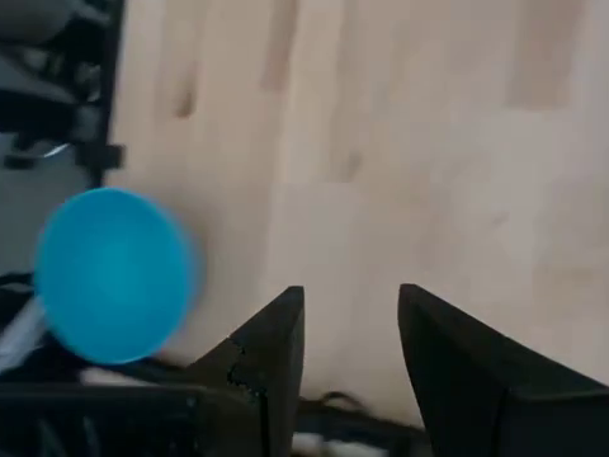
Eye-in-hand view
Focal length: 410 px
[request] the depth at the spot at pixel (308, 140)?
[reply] 380 millimeters
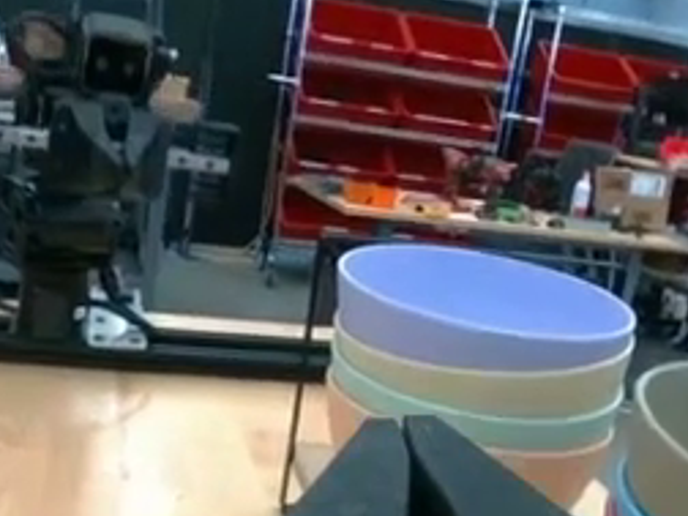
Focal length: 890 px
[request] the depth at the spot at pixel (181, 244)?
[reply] 5048 millimeters
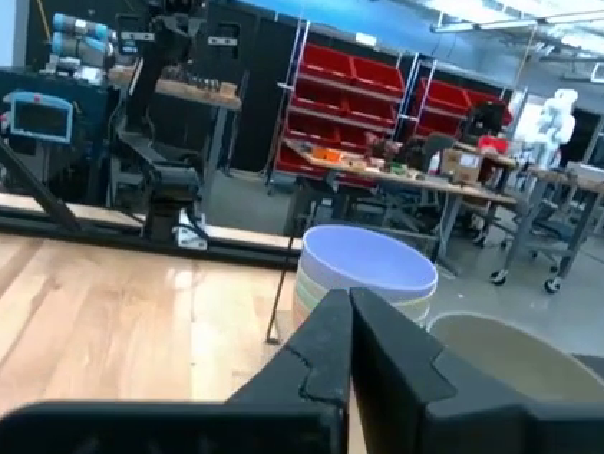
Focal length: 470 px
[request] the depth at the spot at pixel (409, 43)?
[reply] 5285 millimeters
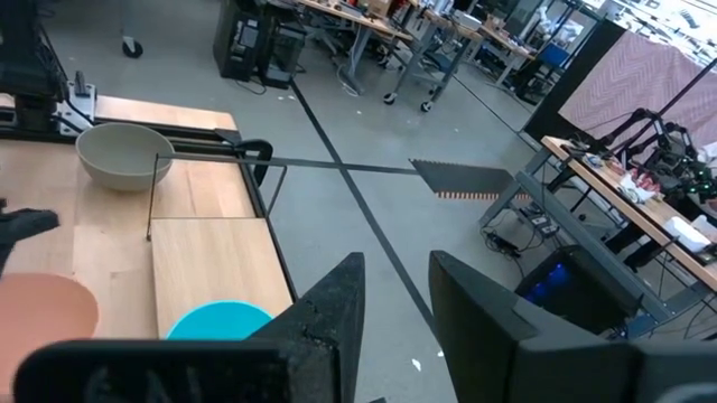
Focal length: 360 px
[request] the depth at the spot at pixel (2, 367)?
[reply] 416 millimeters
